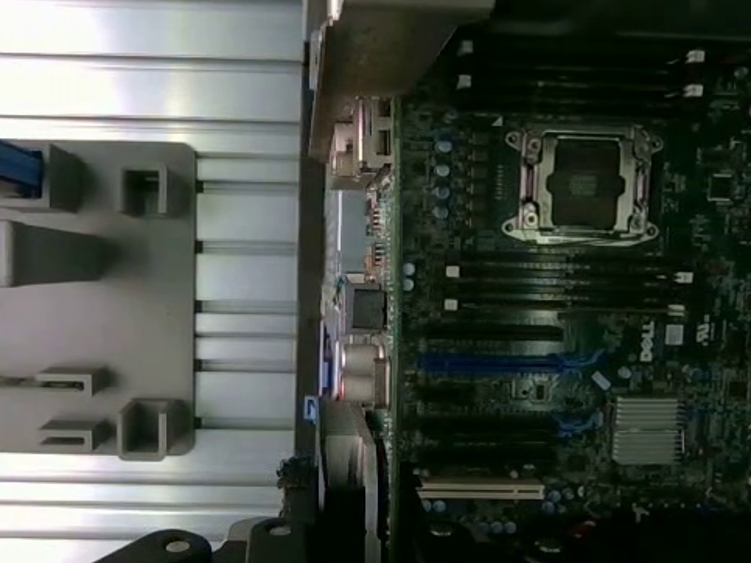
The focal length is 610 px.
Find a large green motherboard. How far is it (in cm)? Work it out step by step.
Pixel: (583, 207)
Opposite edges: (575, 514), (595, 45)
Span in pixels = sqrt((595 - 575)**2 + (514 - 45)**2) = 469 px
Real span ~ 30.4 cm
Depth = focal length * real span / span in pixels = 610 * 30.4 / 469 = 39.5 cm
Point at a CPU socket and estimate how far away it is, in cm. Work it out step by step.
Pixel: (583, 174)
Opposite edges: (520, 182), (647, 187)
Span in pixels = sqrt((647 - 520)**2 + (187 - 182)**2) = 127 px
Real span ~ 8.2 cm
Depth = focal length * real span / span in pixels = 610 * 8.2 / 127 = 39.4 cm
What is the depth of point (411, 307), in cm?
39.4
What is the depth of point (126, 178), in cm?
36.1
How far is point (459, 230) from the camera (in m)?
0.39
